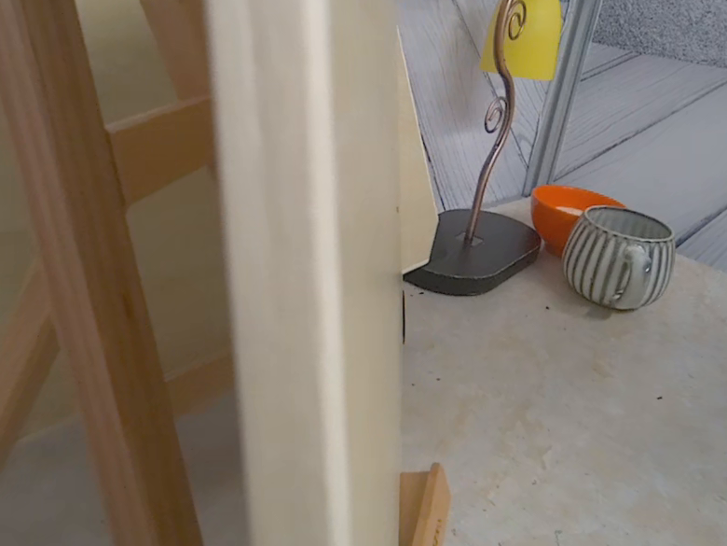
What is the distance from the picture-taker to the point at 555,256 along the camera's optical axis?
718 mm

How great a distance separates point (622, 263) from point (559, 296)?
66 mm

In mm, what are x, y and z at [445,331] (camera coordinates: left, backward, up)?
(-66, -530, -46)

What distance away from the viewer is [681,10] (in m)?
0.833

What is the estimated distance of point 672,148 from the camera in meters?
0.872

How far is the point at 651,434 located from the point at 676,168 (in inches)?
20.79

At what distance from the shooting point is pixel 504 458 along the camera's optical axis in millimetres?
408

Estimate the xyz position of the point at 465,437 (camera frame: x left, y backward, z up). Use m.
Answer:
(-0.064, -0.418, -0.100)

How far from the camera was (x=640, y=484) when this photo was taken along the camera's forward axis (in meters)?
0.410

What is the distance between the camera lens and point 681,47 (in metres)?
0.843

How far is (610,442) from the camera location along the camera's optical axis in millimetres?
439

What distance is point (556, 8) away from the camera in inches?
26.27

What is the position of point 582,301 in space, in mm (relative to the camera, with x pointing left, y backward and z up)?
(-209, -628, -26)

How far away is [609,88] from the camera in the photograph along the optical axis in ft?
2.979
